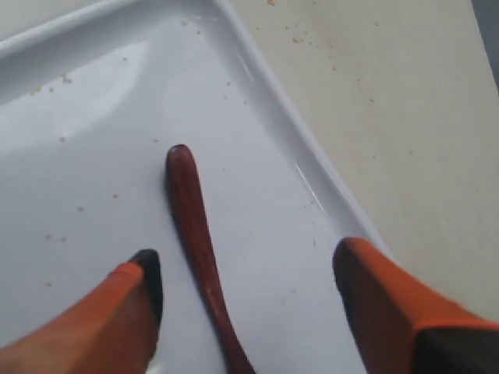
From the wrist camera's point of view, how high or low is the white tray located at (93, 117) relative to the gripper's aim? up 0.035 m
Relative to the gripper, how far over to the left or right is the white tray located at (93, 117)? left 0.071 m
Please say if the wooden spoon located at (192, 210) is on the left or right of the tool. left
